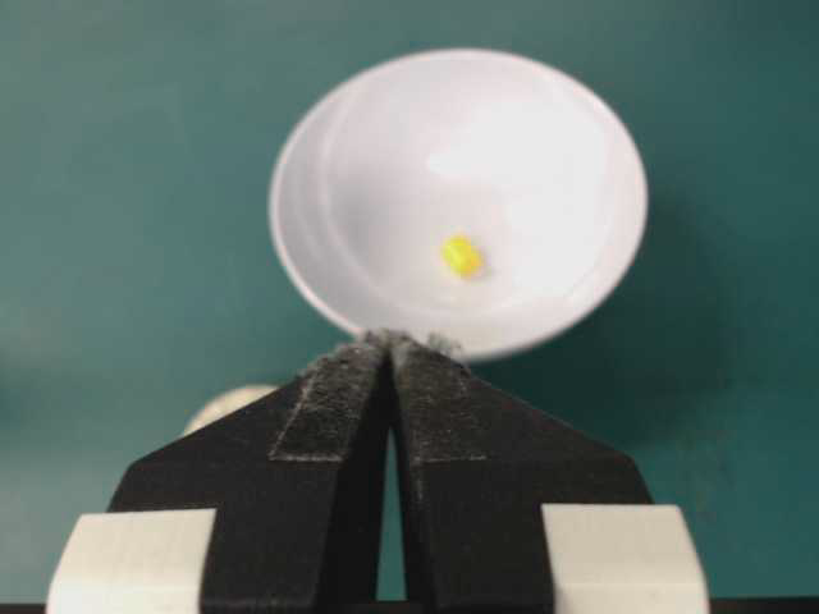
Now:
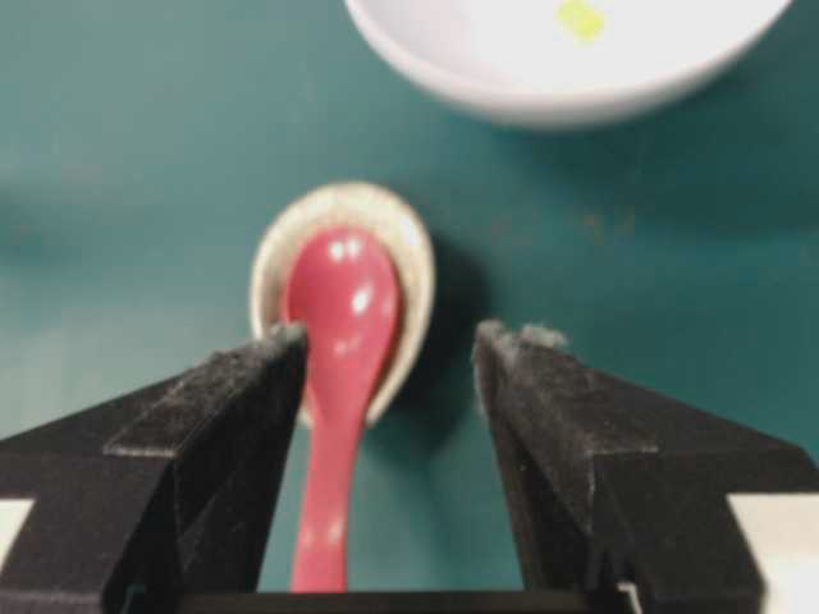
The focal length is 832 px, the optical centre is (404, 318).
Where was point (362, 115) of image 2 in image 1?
[282, 309]
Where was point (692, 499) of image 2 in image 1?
on the gripper
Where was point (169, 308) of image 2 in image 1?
[100, 471]
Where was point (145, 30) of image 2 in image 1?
[94, 207]
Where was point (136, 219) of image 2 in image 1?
[74, 384]
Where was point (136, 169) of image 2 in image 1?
[78, 337]
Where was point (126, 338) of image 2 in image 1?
[58, 495]
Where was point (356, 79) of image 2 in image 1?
[279, 276]
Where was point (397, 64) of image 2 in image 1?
[315, 304]
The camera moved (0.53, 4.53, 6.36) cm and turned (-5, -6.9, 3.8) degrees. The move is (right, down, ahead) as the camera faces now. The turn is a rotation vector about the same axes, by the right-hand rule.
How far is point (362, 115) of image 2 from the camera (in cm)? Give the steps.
Same point in image 1: (282, 309)
Lens distortion: small
With the camera's turn undone = (282, 309) rotated by (5, 6.9, -3.8) degrees = (380, 241)
Shift in y = 241 - 115 = 126 px
Pixels from centre = 241 - 318 = -77 px
Depth = (focal length * move down - pixels from centre * move ahead) / shift = (832 * 4.53 - (-77) * 6.36) / 126 = (3768.96 - (-489.72)) / 126 = 4258.68 / 126 = 33.8 cm
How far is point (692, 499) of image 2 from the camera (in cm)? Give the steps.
Same point in image 1: it moves with the camera, so can't triangulate
Depth: about 8.2 cm
